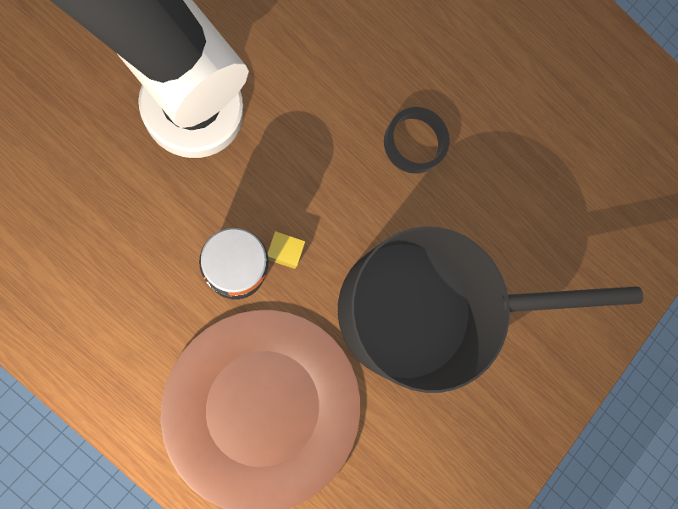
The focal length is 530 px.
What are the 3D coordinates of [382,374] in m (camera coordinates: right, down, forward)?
(0.051, 0.141, 0.619)

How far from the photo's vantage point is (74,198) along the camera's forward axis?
0.691m

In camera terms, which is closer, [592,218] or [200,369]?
[200,369]

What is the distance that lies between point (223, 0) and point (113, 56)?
0.176 metres

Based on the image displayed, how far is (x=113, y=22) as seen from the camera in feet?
1.296

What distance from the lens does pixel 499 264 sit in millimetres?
783

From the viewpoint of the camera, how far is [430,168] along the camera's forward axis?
0.768 meters

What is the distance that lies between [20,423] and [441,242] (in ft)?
3.499

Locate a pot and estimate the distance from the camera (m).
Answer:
(440, 309), 0.754 m

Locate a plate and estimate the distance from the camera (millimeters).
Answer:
(260, 411), 694 millimeters

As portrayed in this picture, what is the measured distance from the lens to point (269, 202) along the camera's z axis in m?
0.735

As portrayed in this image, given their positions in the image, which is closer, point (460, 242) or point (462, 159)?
point (460, 242)

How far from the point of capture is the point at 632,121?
854mm

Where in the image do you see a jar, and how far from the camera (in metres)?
(234, 263), 0.589 metres

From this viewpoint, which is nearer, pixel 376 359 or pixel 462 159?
pixel 376 359

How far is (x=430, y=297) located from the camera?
0.754m

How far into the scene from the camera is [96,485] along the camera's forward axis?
3.953 feet

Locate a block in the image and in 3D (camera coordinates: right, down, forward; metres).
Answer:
[286, 250], at (-0.070, -0.005, 0.695)

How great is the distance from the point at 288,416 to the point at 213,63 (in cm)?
44.5

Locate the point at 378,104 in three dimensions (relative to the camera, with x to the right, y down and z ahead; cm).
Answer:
(5.8, -22.2, 78.2)

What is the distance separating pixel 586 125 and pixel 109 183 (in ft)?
2.362
